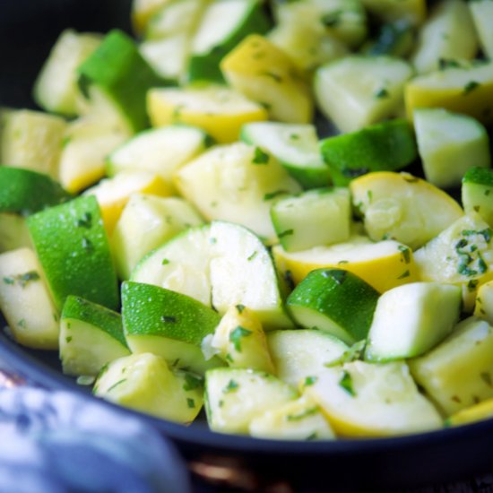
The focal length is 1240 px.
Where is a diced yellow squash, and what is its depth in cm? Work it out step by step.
Pixel: (353, 260)
Edge pixels: (274, 258), (414, 263)
Size in the image = sqrt((414 - 274)^2 + (263 - 258)^2) = 140 px
Actual size: about 3.3 cm
Depth = focal length * actual size / size in the image = 1240 * 3.3 / 140 = 29.2 cm
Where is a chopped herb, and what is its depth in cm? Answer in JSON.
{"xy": [350, 354], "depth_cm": 27.4}
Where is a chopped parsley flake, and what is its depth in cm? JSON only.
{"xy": [22, 279], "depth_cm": 31.1}
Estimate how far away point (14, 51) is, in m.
0.406
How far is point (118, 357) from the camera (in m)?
0.295
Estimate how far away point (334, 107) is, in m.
0.353
